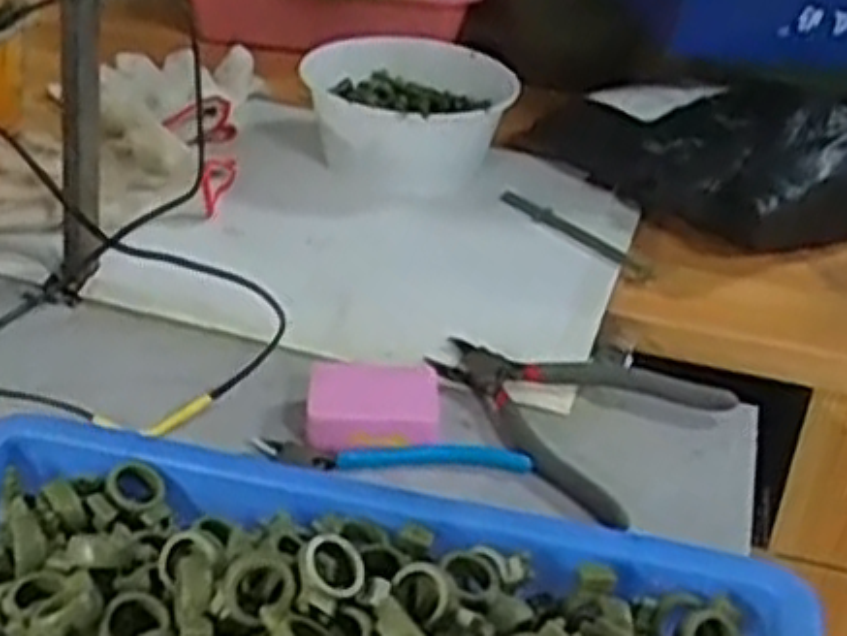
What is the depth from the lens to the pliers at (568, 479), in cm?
75.1
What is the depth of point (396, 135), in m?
1.004
